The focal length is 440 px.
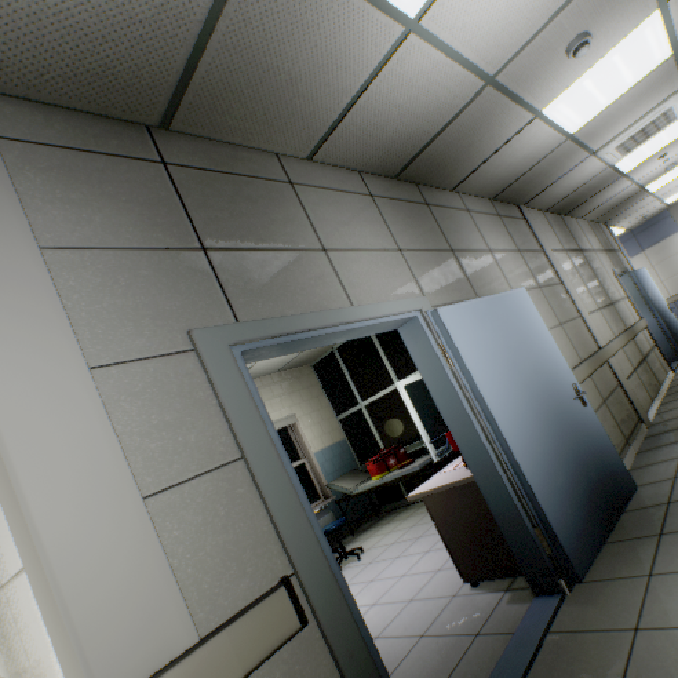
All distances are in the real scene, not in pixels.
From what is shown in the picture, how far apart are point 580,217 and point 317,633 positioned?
860 centimetres

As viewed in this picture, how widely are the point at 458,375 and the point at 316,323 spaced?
1.19 m

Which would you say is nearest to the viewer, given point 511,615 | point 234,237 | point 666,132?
point 234,237

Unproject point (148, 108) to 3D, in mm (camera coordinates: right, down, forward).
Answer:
(-879, -1063, 2213)

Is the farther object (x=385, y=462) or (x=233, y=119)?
(x=385, y=462)

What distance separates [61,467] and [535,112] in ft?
14.0

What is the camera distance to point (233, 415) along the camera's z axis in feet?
5.89

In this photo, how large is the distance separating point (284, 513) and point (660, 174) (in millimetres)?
9305

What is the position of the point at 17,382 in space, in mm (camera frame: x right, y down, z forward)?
(-979, 141, 1408)

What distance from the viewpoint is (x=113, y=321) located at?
172 cm

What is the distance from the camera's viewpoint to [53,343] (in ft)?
5.01

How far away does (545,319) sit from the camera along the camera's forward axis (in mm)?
4648

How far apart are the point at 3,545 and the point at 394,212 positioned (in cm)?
311

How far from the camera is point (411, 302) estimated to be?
10.00ft

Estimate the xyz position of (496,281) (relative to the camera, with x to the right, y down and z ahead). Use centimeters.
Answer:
(155, -54, 426)

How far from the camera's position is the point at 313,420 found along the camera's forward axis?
8542 mm

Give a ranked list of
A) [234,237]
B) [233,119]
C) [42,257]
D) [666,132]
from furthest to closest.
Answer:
1. [666,132]
2. [233,119]
3. [234,237]
4. [42,257]

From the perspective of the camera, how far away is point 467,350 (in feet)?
10.0

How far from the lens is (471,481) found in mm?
3126

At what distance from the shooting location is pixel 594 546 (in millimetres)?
2866

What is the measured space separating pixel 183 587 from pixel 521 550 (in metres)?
2.27

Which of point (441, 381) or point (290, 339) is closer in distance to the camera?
point (290, 339)

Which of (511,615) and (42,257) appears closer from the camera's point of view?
(42,257)
